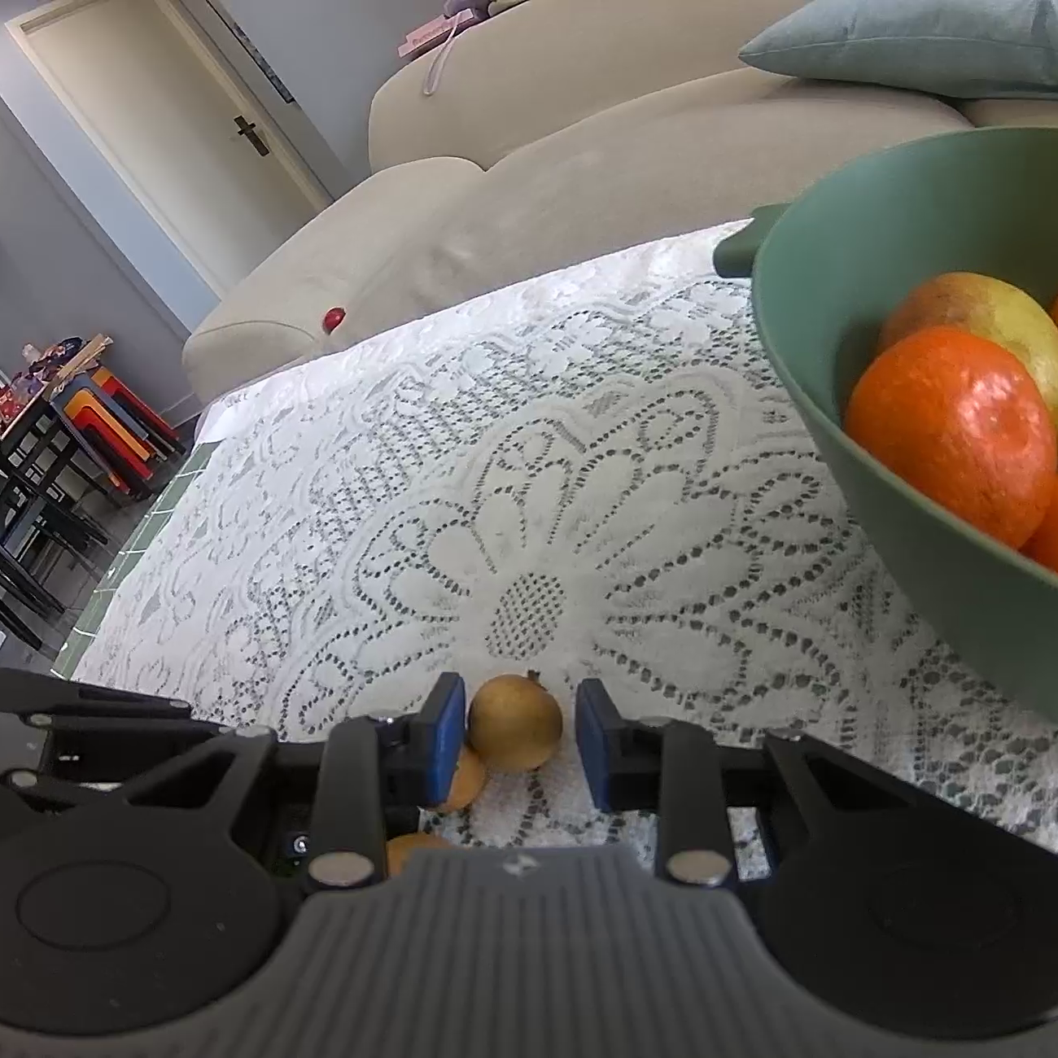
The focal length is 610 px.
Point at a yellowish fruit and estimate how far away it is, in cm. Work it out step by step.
Pixel: (514, 718)
Edge pixels: (512, 675), (518, 772)
Span in pixels = √((518 - 512)² + (772 - 675)²) = 97 px
Physical span ≈ 2.5 cm
Depth = focal length · physical span / span in pixels = 610 · 2.5 / 97 = 15.7 cm
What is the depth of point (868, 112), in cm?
35.8
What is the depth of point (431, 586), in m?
0.245
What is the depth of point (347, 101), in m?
1.175
